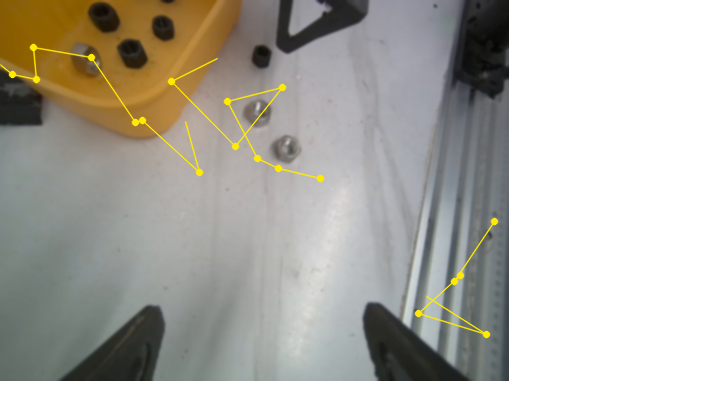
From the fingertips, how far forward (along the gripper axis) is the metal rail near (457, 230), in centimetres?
approx. 13.4 centimetres
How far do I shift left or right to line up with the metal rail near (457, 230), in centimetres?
23.0 centimetres right
